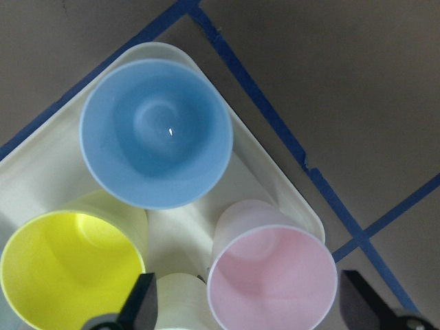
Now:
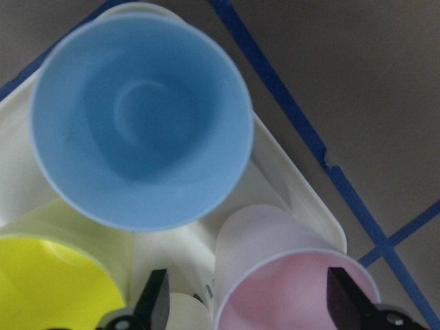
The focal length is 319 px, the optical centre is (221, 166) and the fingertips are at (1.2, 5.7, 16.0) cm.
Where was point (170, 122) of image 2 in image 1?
[176, 133]
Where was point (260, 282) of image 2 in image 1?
[247, 259]
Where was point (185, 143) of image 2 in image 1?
[188, 149]
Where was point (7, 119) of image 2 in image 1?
[53, 131]
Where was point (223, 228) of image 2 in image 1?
[220, 219]
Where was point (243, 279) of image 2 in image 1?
[231, 252]
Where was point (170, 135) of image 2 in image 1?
[177, 142]
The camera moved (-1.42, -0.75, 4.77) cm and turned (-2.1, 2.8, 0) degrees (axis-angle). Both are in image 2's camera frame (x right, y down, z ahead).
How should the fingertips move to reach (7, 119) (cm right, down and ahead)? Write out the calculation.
Same point in image 1: (53, 131)
Lens distortion: small
Corrected for the turn = (53, 131) rotated by (2.1, -2.8, 0) degrees = (32, 118)
Shift in x = 32 - 7 = 25 px
Pixels from centre = 32 - 221 = -189 px
Depth = (focal length * move right - pixels from centre * move ahead) / shift = (319 * (-1.42) - (-189) * 4.77) / 25 = (-452.98 - (-901.53)) / 25 = 448.55 / 25 = 17.9 cm
Right of the camera = (x - centre x) * depth / focal length = (7 - 221) * 17.9 / 319 = -12.0 cm
Down from the camera = (y - centre y) * depth / focal length = (119 - 166) * 17.9 / 319 = -2.6 cm
Offset = (right, down, depth) - fingertips = (-12.0, -2.6, 17.9) - (1.2, 5.7, 16.0) = (-13.2, -8.3, 1.9) cm
Would closing now pinch that exact spot? no
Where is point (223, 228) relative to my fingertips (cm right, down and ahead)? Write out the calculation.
Same point in image 1: (220, 219)
Lens distortion: small
Corrected for the turn = (220, 219) rotated by (2.1, -2.8, 0) degrees = (204, 207)
Shift in y = 207 - 228 = -21 px
Pixels from centre = 207 - 166 = 41 px
Depth = (focal length * move down - pixels from centre * move ahead) / shift = (319 * (-0.75) - 41 * 4.77) / (-21) = (-239.25 - 195.57) / (-21) = -434.82 / (-21) = 20.7 cm
Right of the camera = (x - centre x) * depth / focal length = (223 - 221) * 20.7 / 319 = 0.1 cm
Down from the camera = (y - centre y) * depth / focal length = (228 - 166) * 20.7 / 319 = 4.0 cm
Offset = (right, down, depth) - fingertips = (0.1, 4.0, 20.7) - (1.2, 5.7, 16.0) = (-1.1, -1.7, 4.7) cm
Would closing now pinch that exact spot? no
